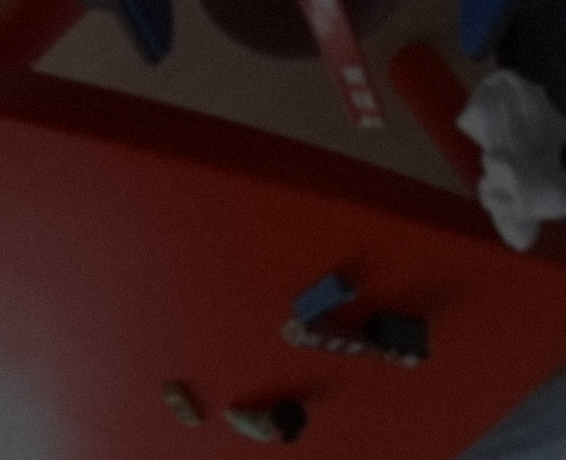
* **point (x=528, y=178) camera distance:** 14.0cm
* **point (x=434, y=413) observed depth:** 40.0cm
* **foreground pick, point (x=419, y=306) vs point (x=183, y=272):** Point (x=183, y=272)
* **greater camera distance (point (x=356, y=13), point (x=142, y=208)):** Point (x=356, y=13)
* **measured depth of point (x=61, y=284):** 25.8cm
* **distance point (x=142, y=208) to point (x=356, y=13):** 34.3cm
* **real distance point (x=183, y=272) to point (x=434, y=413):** 26.7cm
